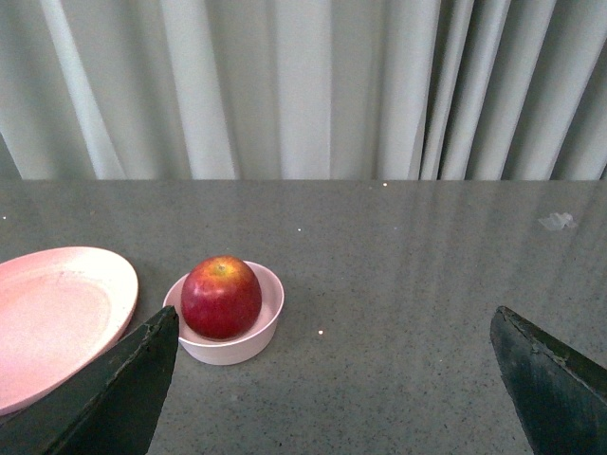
Which is the more distant of pixel (397, 325) and pixel (438, 416)?
(A) pixel (438, 416)
(B) pixel (397, 325)

B

I'd like the distance from the camera to pixel (340, 72).
(A) 35.1 cm
(B) 103.7 cm
(C) 60.3 cm
(D) 178.3 cm

C

Looking at this photo, what's the depth of pixel (448, 412)?
(A) 56.2 cm
(B) 32.4 cm

B

which of pixel (409, 30) and pixel (213, 396) does the camera see from farther away
(A) pixel (409, 30)
(B) pixel (213, 396)

A

Along the viewing direction, how far away is pixel (308, 38)?
(A) 57.3 cm
(B) 115.2 cm
(C) 231.5 cm
(D) 28.5 cm

A

